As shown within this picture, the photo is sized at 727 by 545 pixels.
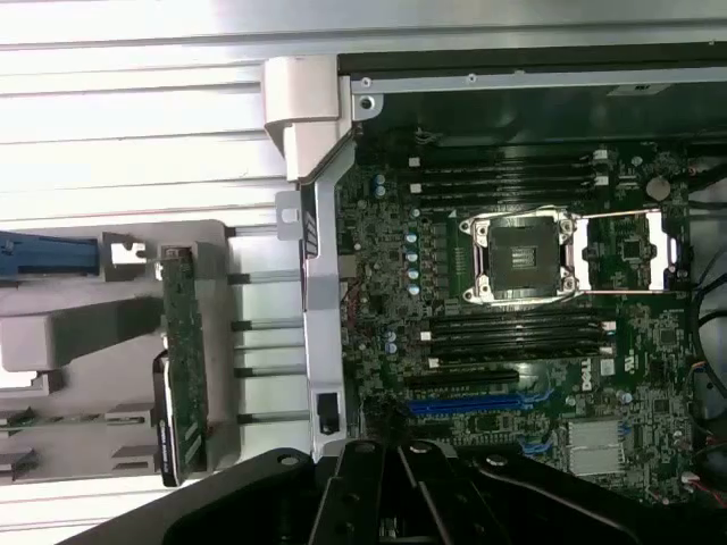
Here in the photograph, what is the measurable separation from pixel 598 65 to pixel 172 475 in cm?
34.9

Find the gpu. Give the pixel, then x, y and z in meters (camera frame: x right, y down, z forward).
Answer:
[182, 368], at (-0.126, 0.063, 0.311)

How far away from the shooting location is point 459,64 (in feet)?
0.68

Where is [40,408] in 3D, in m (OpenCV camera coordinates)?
(-0.268, 0.109, 0.368)

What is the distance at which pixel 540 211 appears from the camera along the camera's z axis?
0.36 meters

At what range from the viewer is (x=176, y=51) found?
37.0 cm

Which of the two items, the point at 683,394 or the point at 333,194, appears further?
the point at 683,394

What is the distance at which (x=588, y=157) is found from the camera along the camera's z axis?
0.35m

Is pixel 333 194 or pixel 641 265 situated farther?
pixel 641 265

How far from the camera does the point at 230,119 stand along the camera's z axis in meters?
0.37

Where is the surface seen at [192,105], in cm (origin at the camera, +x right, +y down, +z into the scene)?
(-14.2, -14.5, 37.2)

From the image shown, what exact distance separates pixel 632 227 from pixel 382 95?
0.874ft

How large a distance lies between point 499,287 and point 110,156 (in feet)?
1.12

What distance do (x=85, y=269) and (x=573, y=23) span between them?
433 millimetres

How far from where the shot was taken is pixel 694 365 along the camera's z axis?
36.1 centimetres

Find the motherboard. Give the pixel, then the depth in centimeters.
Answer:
(500, 340), 36.3 centimeters

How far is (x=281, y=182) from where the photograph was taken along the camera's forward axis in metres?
0.38

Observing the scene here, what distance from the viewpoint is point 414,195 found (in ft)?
1.16

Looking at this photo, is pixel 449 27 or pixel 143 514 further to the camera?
pixel 449 27
